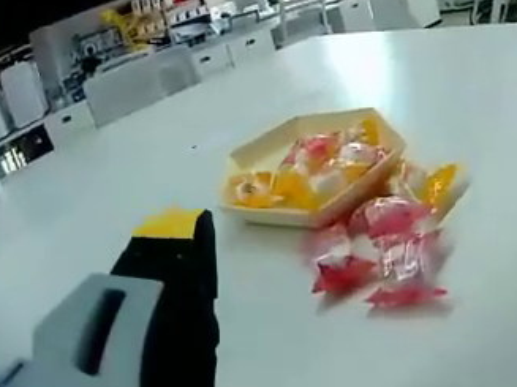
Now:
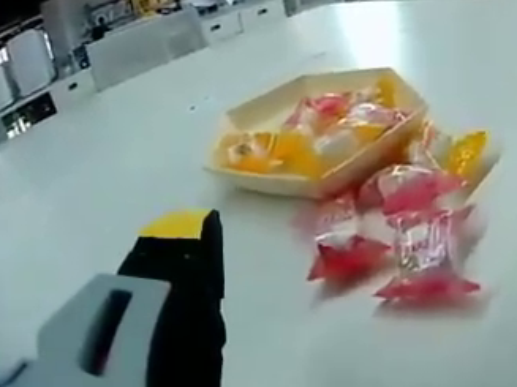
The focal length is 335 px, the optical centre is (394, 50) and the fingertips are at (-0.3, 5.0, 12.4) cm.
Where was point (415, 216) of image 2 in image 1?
[394, 238]
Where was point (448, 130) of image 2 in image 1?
[422, 164]
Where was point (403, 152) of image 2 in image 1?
[385, 185]
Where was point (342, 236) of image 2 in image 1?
[337, 256]
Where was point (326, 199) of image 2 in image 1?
[322, 228]
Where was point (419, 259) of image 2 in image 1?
[397, 272]
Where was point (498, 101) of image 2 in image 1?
[473, 131]
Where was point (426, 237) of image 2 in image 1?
[402, 255]
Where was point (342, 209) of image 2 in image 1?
[336, 235]
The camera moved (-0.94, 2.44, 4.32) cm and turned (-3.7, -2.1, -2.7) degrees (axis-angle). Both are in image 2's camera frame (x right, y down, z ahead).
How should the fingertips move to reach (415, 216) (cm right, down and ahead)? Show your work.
Match in image 1: (394, 238)
Lens distortion: too large to triangulate
Depth by eye ≈ 16.6 cm
Right of the camera ≈ 1.1 cm
Down from the camera ≈ 9.0 cm
From the fingertips = (right, down, depth) − fingertips = (1.1, 9.0, 16.6) − (-0.3, 5.0, 12.4) = (1.4, 4.0, 4.2) cm
Between the fingers? no
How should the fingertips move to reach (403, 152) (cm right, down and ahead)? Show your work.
Match in image 1: (385, 185)
Lens distortion: too large to triangulate
Depth by eye ≈ 24.2 cm
Right of the camera ≈ 0.7 cm
Down from the camera ≈ 7.6 cm
From the fingertips = (right, down, depth) − fingertips = (0.7, 7.6, 24.2) − (-0.3, 5.0, 12.4) = (1.0, 2.6, 11.8) cm
Between the fingers? no
